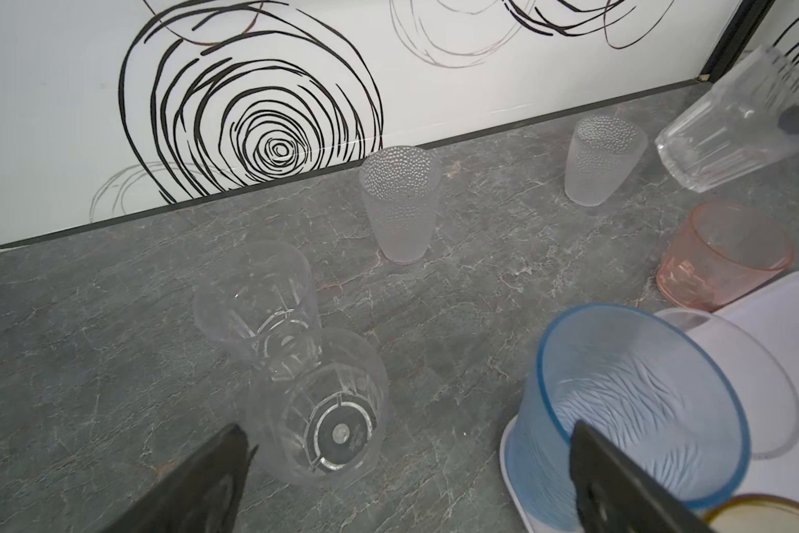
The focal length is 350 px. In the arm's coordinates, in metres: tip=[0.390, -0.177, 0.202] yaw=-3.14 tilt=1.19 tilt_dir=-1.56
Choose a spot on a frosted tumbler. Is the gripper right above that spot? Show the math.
Frosted tumbler: pixel (585, 182)
Where the gripper would land: (414, 520)
Error right in the image ≈ 0.200 m
Error up in the image ≈ 0.283 m
Image right, in the arm's axes = (cos(yaw), sin(yaw)) = (cos(-3.14), sin(-3.14)) = (-1.000, -0.002)
Image up, in the arm's axes = (-sin(yaw), cos(yaw)) = (0.002, -1.000)
Move = error right × image right + error up × image up = 0.200 × (-1.000, -0.002) + 0.283 × (0.002, -1.000) = (-0.199, -0.283) m
Target = tip + move = (0.390, -0.177) + (-0.199, -0.283) = (0.191, -0.460) m
Distance to move = √((-0.199)² + (-0.283)²) = 0.346 m
Lined up (within 0.02 m)? 0.346 ≥ 0.02, so no
